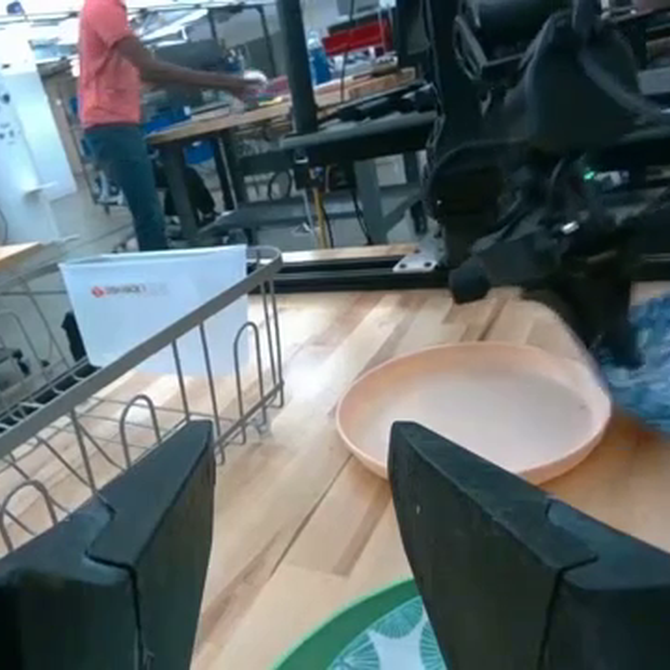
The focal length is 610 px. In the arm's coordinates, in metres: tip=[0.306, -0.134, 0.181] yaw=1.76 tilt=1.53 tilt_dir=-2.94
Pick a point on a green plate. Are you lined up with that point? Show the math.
Green plate: pixel (347, 631)
Going straight down, the gripper lands: below the picture
Gap right in the picture ≈ 0.004 m
Gap up in the picture ≈ 0.101 m
Picture right, in the arm's axes = (cos(yaw), sin(yaw)) = (cos(1.76), sin(1.76)) = (-0.188, 0.982)
Picture up, in the arm's axes = (-sin(yaw), cos(yaw)) = (-0.982, -0.188)
Move = gap right * picture right + gap up * picture up = 0.004 * (-0.188, 0.982) + 0.101 * (-0.982, -0.188) = (-0.100, -0.015) m
Target = tip + move = (0.306, -0.134) + (-0.100, -0.015) = (0.206, -0.149) m
Distance to move = sqrt((-0.100)^2 + (-0.015)^2) = 0.101 m
Lined up (within 0.02 m)? 0.101 >= 0.02, so no
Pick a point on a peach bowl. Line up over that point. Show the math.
Peach bowl: pixel (479, 414)
Going straight down, the gripper lands: below the picture
Gap right in the picture ≈ 0.130 m
Gap up in the picture ≈ 0.307 m
Picture right, in the arm's axes = (cos(yaw), sin(yaw)) = (cos(1.76), sin(1.76)) = (-0.188, 0.982)
Picture up, in the arm's axes = (-sin(yaw), cos(yaw)) = (-0.982, -0.188)
Move = gap right * picture right + gap up * picture up = 0.130 * (-0.188, 0.982) + 0.307 * (-0.982, -0.188) = (-0.326, 0.070) m
Target = tip + move = (0.306, -0.134) + (-0.326, 0.070) = (-0.020, -0.064) m
Distance to move = sqrt((-0.326)^2 + 0.070^2) = 0.333 m
Lined up before the move (within 0.02 m)? 0.333 >= 0.02, so no
